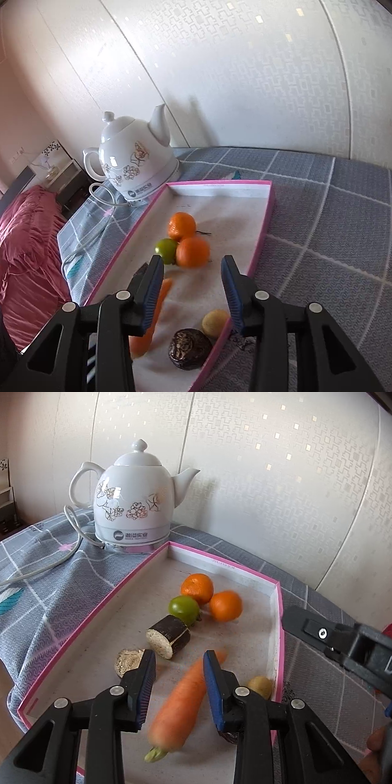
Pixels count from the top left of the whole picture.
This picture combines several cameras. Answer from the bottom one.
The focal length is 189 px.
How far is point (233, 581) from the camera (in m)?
0.287
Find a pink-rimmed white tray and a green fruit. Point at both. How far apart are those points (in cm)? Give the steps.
Pink-rimmed white tray: at (277, 612), depth ~ 22.2 cm
Green fruit: at (183, 609), depth ~ 19.2 cm
Offset in the image plane ~ 12.4 cm
Depth offset = 22.2 - 19.2 = 3.0 cm
Distance = sqrt(offset in the image plane**2 + depth offset**2) = sqrt(12.4**2 + 3.0**2) = 12.8 cm
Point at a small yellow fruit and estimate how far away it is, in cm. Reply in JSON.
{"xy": [260, 686], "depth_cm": 14.7}
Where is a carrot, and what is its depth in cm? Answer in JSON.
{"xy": [179, 704], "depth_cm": 12.5}
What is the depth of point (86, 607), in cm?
19.9
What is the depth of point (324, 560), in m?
0.291
